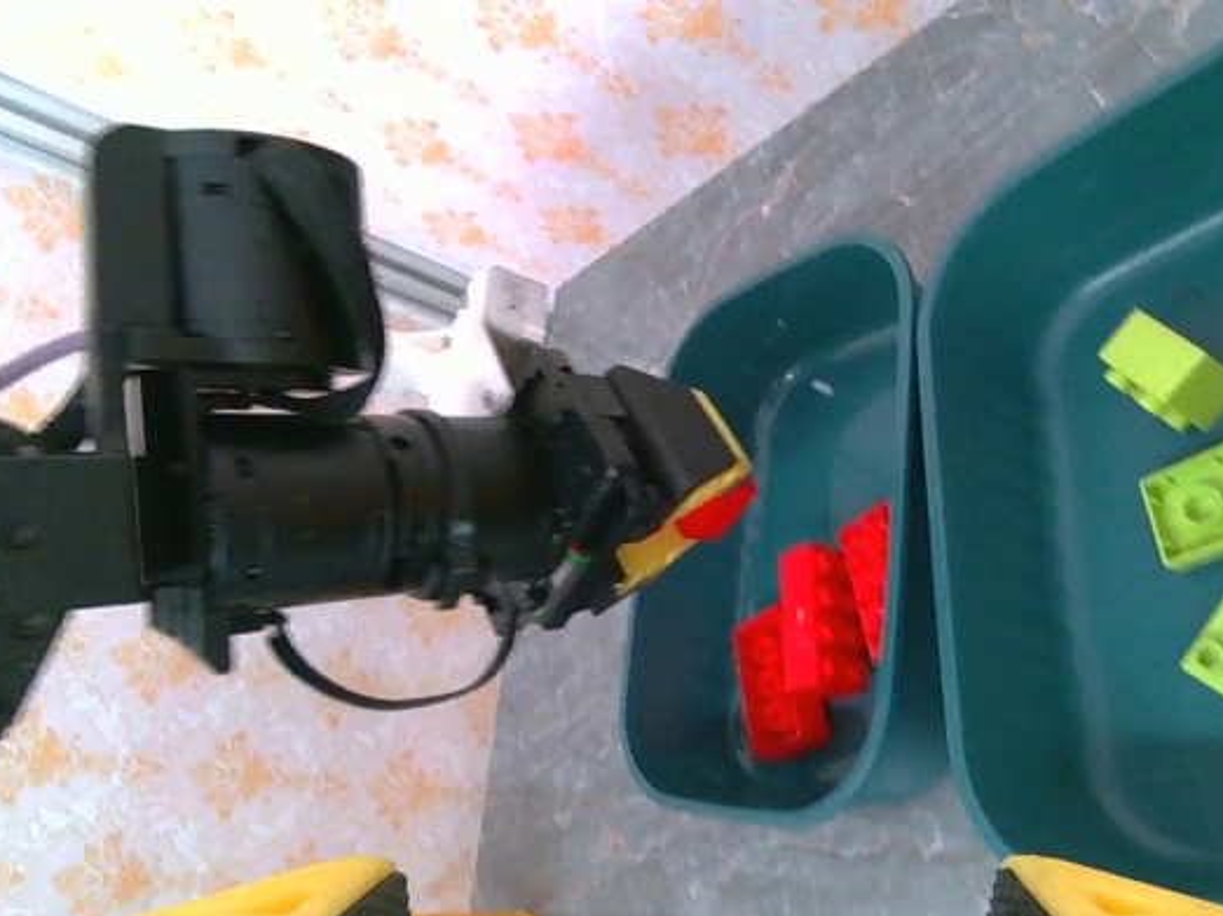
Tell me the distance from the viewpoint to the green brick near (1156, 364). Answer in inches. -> around 11.6in
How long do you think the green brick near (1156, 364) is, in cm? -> around 4.4cm
